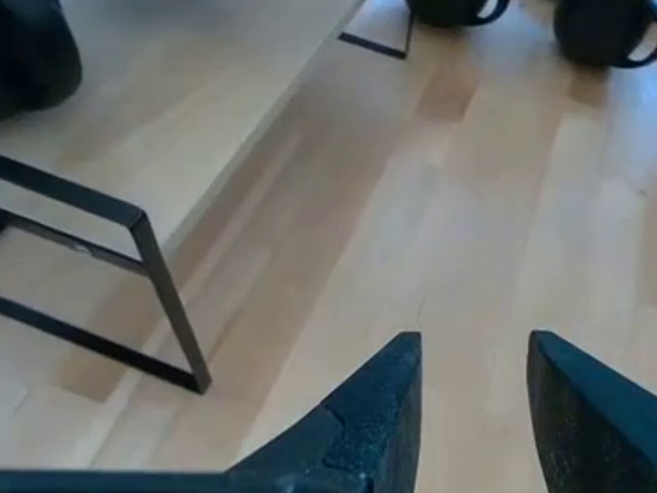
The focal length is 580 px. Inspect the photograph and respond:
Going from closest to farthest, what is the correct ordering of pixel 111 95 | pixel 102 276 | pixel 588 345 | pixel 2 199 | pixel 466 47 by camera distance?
pixel 2 199
pixel 111 95
pixel 588 345
pixel 102 276
pixel 466 47

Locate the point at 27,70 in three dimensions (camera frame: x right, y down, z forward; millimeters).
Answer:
(-131, -78, 278)

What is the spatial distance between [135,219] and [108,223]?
0.012 metres

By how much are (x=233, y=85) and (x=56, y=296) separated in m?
0.206

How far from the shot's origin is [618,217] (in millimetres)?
490

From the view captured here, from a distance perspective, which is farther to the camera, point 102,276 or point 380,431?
point 102,276

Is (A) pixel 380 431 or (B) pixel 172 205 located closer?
(A) pixel 380 431

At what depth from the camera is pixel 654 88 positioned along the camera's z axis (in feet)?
1.965

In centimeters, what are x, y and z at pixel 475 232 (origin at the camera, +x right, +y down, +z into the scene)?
(12.5, -1.2, 47.9)

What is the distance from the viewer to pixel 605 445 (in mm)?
66

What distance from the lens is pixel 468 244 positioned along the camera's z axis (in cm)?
47.1

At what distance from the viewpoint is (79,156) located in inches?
12.58

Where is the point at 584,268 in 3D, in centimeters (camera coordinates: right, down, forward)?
(21.4, 1.8, 45.8)

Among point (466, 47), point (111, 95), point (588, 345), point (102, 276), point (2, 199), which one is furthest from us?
point (466, 47)

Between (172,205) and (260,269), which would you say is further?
(260,269)

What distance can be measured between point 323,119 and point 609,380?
497mm

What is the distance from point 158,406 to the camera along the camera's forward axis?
39.3cm

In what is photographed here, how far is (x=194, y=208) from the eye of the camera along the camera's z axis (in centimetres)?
30.1

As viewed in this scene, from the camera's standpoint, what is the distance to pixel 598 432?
0.068 meters

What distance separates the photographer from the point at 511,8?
0.678 m

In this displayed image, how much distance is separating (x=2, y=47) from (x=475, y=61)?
46.5 cm

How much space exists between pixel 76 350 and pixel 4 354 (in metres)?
0.043

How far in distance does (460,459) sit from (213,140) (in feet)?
0.819
